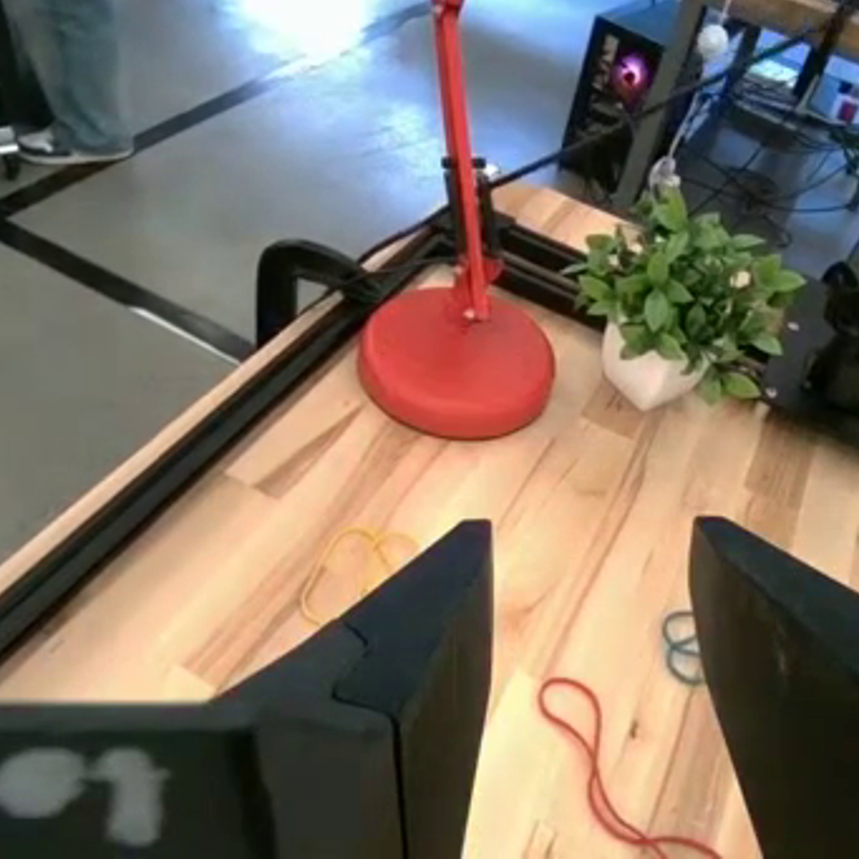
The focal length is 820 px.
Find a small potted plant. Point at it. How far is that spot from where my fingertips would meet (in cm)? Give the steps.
Where the fingertips would meet: at (602, 556), depth ≈ 11.0 cm
Small potted plant: at (686, 283), depth ≈ 55.2 cm
Ahead = object depth − fingertip depth = 55.2 − 11.0 = 44.2 cm
Right of the fingertips ≈ 9.8 cm
Down from the fingertips ≈ -10.7 cm
Total distance = √(ahead² + right² + down²) = √(44.2² + 9.8² + (-10.7)²) = 46.5 cm
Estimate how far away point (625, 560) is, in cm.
53.6
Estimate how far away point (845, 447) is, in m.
0.67
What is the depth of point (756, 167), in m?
2.78
